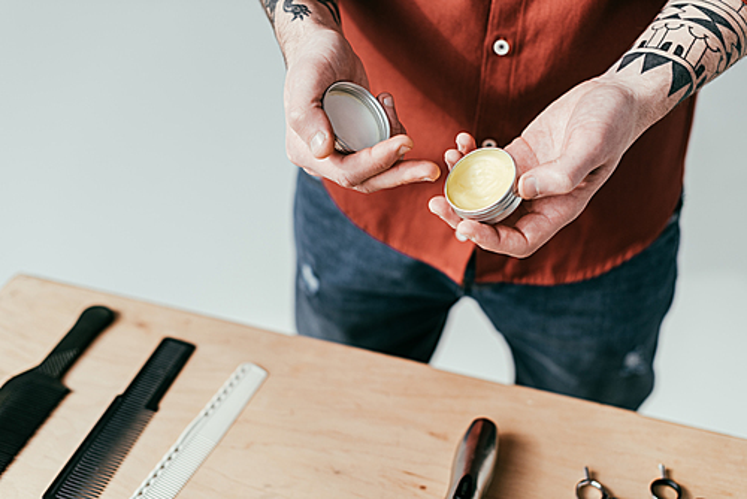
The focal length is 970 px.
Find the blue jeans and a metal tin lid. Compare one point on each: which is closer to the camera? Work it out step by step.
Blue jeans: at (525, 315), depth ≈ 96.3 cm
Metal tin lid: at (354, 117), depth ≈ 81.1 cm
Depths: 81.1 < 96.3
Answer: metal tin lid
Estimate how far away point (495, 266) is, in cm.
92.8
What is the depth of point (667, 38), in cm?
79.2
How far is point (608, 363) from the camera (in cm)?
99.6
